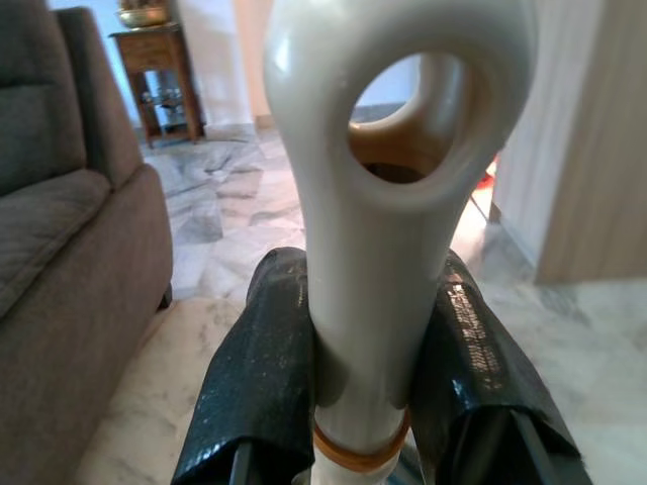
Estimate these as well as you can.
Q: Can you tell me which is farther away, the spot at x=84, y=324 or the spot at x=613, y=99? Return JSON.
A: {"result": "spot at x=613, y=99"}
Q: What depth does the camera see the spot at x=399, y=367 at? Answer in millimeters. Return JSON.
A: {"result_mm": 71}
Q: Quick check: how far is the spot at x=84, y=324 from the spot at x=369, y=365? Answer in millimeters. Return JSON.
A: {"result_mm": 892}
